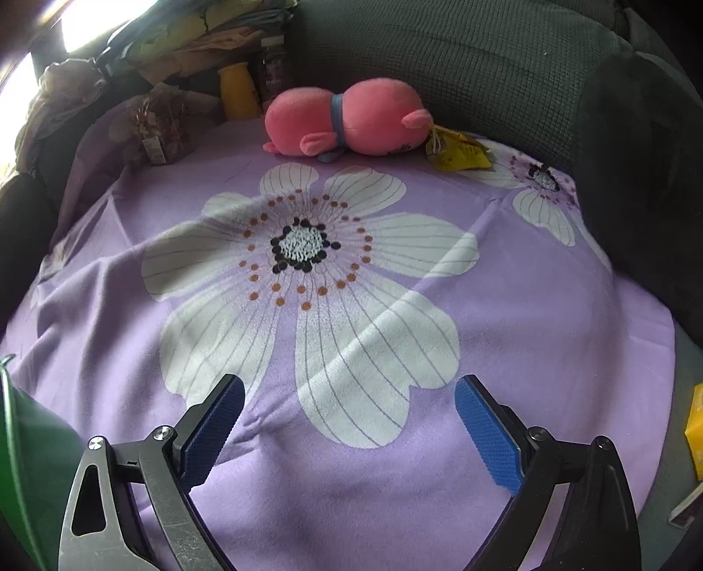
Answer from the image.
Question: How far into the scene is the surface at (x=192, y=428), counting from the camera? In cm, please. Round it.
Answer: 7 cm or so.

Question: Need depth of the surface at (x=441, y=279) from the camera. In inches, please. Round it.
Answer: Roughly 6 in from the viewpoint.

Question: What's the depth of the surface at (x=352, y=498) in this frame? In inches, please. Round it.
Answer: About 4 in.

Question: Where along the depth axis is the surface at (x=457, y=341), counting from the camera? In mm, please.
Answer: Somewhere near 138 mm.

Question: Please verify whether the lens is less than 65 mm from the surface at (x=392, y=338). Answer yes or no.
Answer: no

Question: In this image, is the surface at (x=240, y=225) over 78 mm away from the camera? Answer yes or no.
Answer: yes

